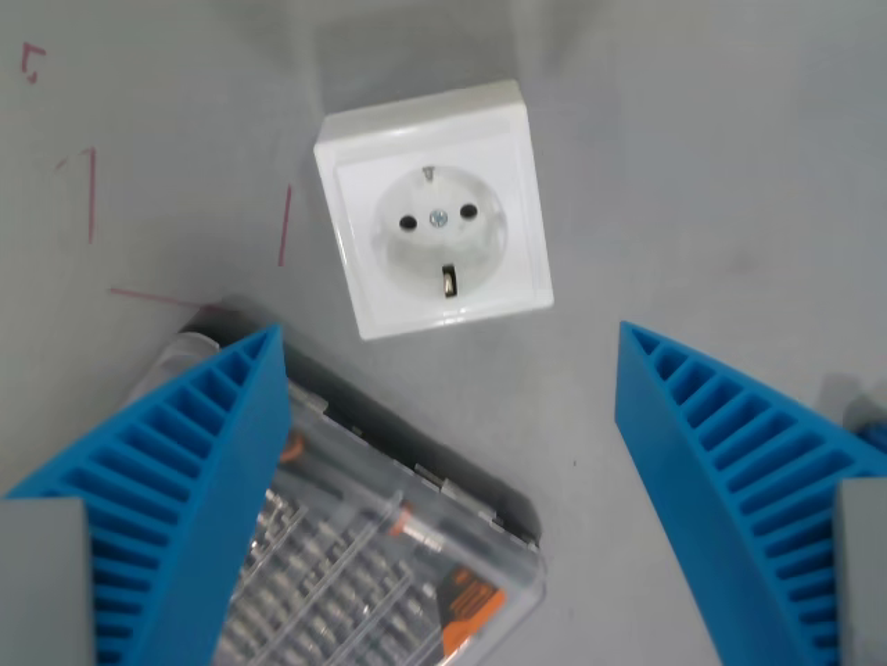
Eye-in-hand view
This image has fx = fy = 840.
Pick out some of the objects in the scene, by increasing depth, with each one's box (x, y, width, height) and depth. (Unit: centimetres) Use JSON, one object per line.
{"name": "white power socket", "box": [315, 82, 238, 257], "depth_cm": 26.0}
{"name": "transparent plastic toolbox", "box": [132, 333, 413, 333], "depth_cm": 32.5}
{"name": "silver screwdriver bit", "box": [238, 599, 38, 43], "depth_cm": 33.7}
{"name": "silver screwdriver bit", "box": [227, 616, 34, 38], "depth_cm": 33.9}

